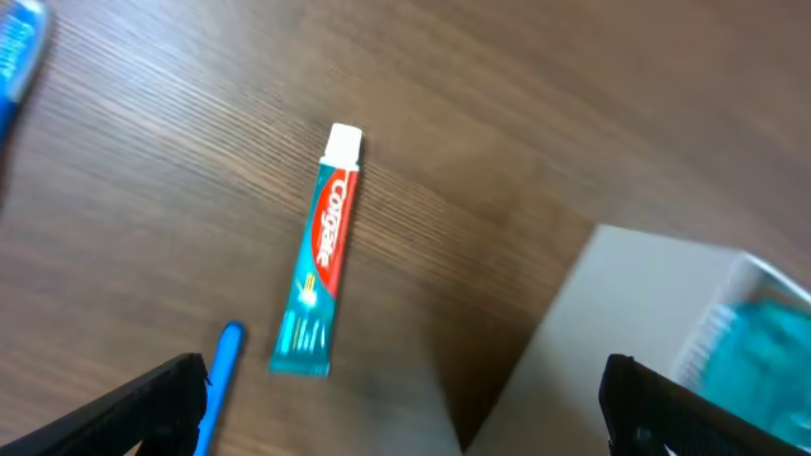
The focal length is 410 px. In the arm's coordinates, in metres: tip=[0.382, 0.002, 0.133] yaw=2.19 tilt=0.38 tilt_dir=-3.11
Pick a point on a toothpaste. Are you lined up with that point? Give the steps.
Toothpaste: pixel (326, 255)
Spot straight below the gripper: (348, 250)
Error right in the picture ≈ -0.013 m
Error up in the picture ≈ 0.002 m
Picture right, in the arm's axes = (cos(yaw), sin(yaw)) = (cos(2.19), sin(2.19)) = (-0.580, 0.814)
Picture up, in the arm's axes = (-sin(yaw), cos(yaw)) = (-0.814, -0.580)
Move = error right × picture right + error up × picture up = -0.013 × (-0.580, 0.814) + 0.002 × (-0.814, -0.580) = (0.006, -0.012) m
New position = tip + move = (0.382, 0.002) + (0.006, -0.012) = (0.388, -0.010) m
Distance to move = √(0.006² + (-0.012)²) = 0.013 m
Lined up (within 0.02 m)? 0.013 < 0.02, so yes
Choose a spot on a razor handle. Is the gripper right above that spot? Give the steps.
Razor handle: pixel (218, 385)
Spot straight below the gripper: (348, 250)
Error right in the picture ≈ -0.074 m
Error up in the picture ≈ -0.070 m
Picture right, in the arm's axes = (cos(yaw), sin(yaw)) = (cos(2.19), sin(2.19)) = (-0.580, 0.814)
Picture up, in the arm's axes = (-sin(yaw), cos(yaw)) = (-0.814, -0.580)
Move = error right × picture right + error up × picture up = -0.074 × (-0.580, 0.814) + (-0.070) × (-0.814, -0.580) = (0.100, -0.020) m
New position = tip + move = (0.382, 0.002) + (0.100, -0.020) = (0.482, -0.018) m
Distance to move = √(0.100² + (-0.020)²) = 0.102 m
Lined up (within 0.02 m)? 0.102 ≥ 0.02, so no
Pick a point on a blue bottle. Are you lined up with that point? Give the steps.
Blue bottle: pixel (773, 342)
Spot straight below the gripper: (348, 250)
Error right in the picture ≈ 0.163 m
Error up in the picture ≈ -0.021 m
Picture right, in the arm's axes = (cos(yaw), sin(yaw)) = (cos(2.19), sin(2.19)) = (-0.580, 0.814)
Picture up, in the arm's axes = (-sin(yaw), cos(yaw)) = (-0.814, -0.580)
Move = error right × picture right + error up × picture up = 0.163 × (-0.580, 0.814) + (-0.021) × (-0.814, -0.580) = (-0.077, 0.145) m
New position = tip + move = (0.382, 0.002) + (-0.077, 0.145) = (0.305, 0.147) m
Distance to move = √((-0.077)² + 0.145²) = 0.164 m
Lined up (within 0.02 m)? 0.164 ≥ 0.02, so no
